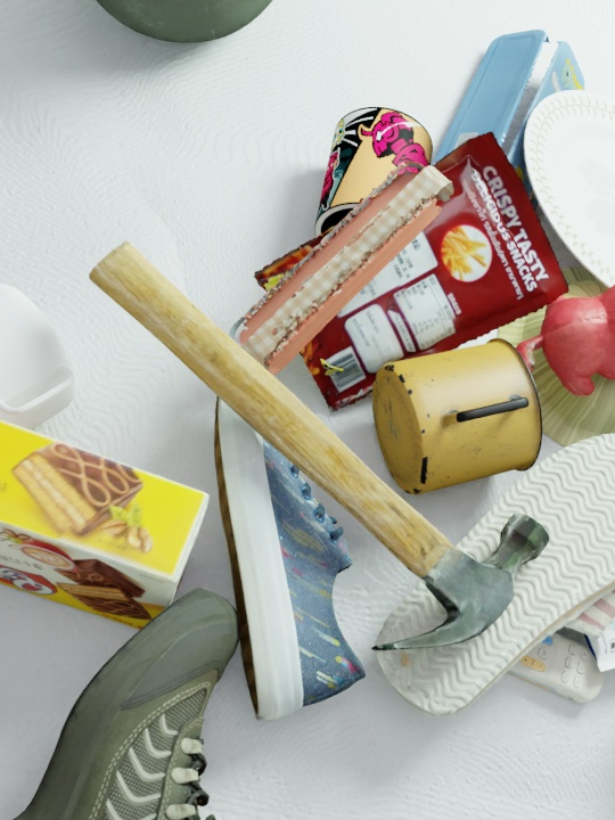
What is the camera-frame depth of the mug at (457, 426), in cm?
74.7
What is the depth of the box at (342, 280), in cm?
71.1
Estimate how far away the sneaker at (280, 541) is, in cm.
69.1
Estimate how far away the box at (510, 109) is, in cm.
94.6
